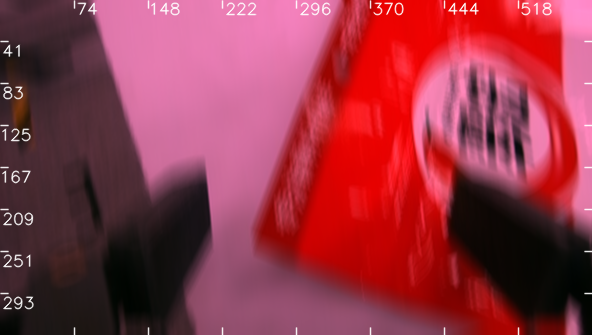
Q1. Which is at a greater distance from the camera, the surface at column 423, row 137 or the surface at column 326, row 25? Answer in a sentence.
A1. Looking at the surface at column 423, row 137 and the surface at column 326, row 25, the one further back is the surface at column 326, row 25.

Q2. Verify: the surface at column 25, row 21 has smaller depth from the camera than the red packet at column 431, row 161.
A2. no

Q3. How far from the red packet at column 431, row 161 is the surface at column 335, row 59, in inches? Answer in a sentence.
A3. The surface at column 335, row 59 and the red packet at column 431, row 161 are 2.2 in apart.

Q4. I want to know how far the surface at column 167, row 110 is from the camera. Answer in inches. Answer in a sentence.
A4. The distance from the camera to the surface at column 167, row 110 is 5.6 in.

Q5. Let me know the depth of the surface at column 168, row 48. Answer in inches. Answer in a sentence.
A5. The surface at column 168, row 48 has a depth from the camera of 6.3 in.

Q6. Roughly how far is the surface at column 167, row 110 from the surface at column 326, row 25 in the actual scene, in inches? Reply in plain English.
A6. Straight-line distance, the surface at column 167, row 110 to the surface at column 326, row 25: 3.7 in.

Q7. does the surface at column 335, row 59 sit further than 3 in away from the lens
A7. yes

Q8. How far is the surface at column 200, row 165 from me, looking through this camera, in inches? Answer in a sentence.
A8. The picture puts the surface at column 200, row 165 at a depth of 5.1 in.

